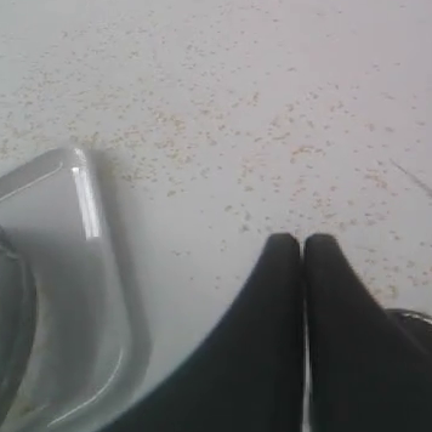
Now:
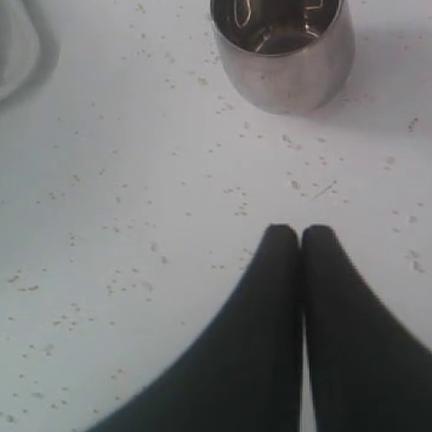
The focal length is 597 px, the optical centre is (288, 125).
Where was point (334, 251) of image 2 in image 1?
on the gripper
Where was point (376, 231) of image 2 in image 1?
out of view
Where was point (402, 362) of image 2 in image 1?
on the gripper
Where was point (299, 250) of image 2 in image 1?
on the gripper
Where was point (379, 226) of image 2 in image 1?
out of view
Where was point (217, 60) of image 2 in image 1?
hidden
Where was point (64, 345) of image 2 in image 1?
out of view
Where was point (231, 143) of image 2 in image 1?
out of view
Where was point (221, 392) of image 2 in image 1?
on the gripper
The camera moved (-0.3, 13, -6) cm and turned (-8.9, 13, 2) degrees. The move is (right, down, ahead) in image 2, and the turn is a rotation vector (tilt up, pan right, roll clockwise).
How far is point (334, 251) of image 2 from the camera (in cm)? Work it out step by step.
In image 1: it moves with the camera, so can't triangulate
Depth ≈ 10.4 cm
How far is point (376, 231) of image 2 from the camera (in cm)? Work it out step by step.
In image 1: out of view, so can't triangulate
Depth ≈ 32.3 cm
